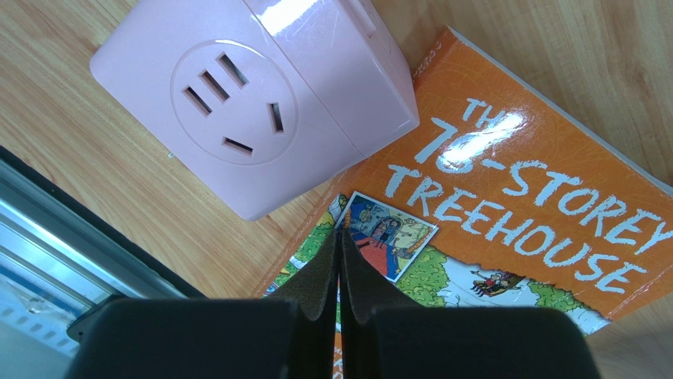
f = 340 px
Which of the spot at pixel <44, 101> and the pink socket cube at pixel <261, 102> is at the greater distance from the camera?
Answer:
The spot at pixel <44, 101>, by depth.
The orange book at pixel <513, 205> closer than 7 cm to the lens? (yes/no)
Answer:
No
Tell me how far into the scene the spot at pixel <376, 155> sits, measured from the camera.
Answer:
12.6 cm, roughly.
Is the spot at pixel <500, 28> further back in the scene than the spot at pixel <215, 307>? (yes/no)
Answer:
Yes
Which sits further from the lens, the spot at pixel <584, 234> or the spot at pixel <435, 293>?
Answer:
That would be the spot at pixel <435, 293>.
What is the depth value of the spot at pixel <111, 50>?
Answer:
8.2 cm from the camera.
